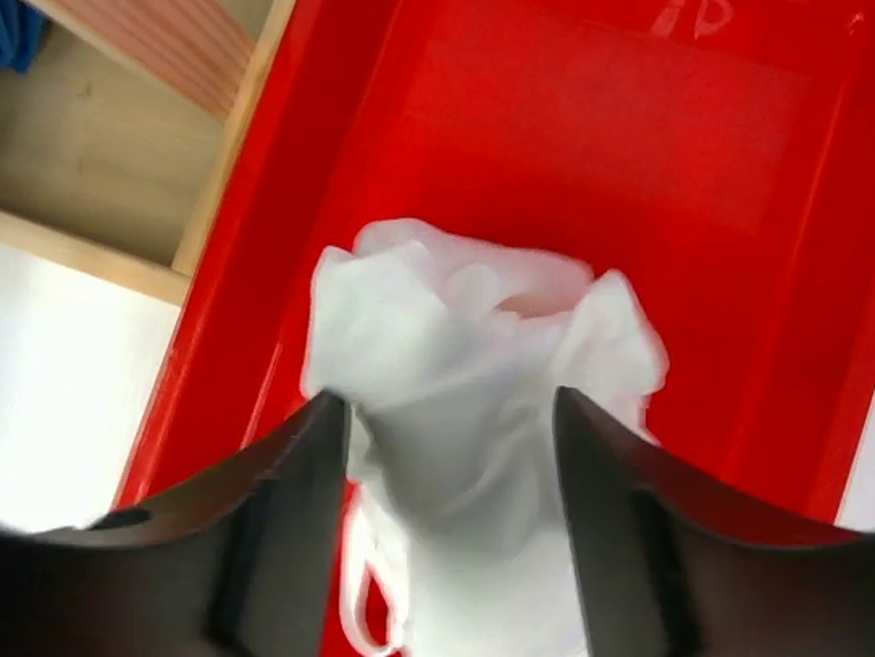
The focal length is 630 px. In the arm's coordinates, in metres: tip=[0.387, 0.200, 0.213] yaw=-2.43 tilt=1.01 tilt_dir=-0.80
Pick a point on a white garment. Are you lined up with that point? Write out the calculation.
White garment: at (446, 334)
Where the gripper would land if lowered vertically: (452, 400)
Gap right in the image ≈ -0.001 m
Gap up in the image ≈ 0.016 m
Image right, in the arm's axes = (cos(yaw), sin(yaw)) = (cos(-2.43), sin(-2.43)) = (-0.757, -0.653)
Image up, in the arm's axes = (-sin(yaw), cos(yaw)) = (0.653, -0.757)
Move = gap right · image right + gap up · image up = -0.001 · (-0.757, -0.653) + 0.016 · (0.653, -0.757) = (0.011, -0.011) m
Target = tip + move = (0.387, 0.200) + (0.011, -0.011) = (0.398, 0.189) m
Distance to move = √(0.011² + (-0.011)²) = 0.016 m
Lined up (within 0.02 m)? 0.016 < 0.02, so yes
